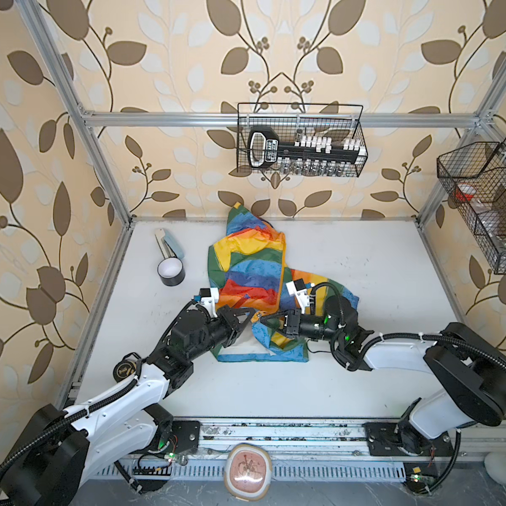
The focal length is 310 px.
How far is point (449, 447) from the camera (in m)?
0.74
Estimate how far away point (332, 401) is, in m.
0.82
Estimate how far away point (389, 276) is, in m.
1.06
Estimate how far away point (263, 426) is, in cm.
78.1
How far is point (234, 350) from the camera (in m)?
0.90
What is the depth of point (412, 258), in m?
1.12
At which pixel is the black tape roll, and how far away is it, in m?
(170, 270), 1.077 m
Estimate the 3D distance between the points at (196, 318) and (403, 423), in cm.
49.6
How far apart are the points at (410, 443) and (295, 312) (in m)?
0.36
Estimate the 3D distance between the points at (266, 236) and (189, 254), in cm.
28.1
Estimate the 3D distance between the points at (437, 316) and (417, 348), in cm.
53.7
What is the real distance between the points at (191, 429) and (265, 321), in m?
0.32
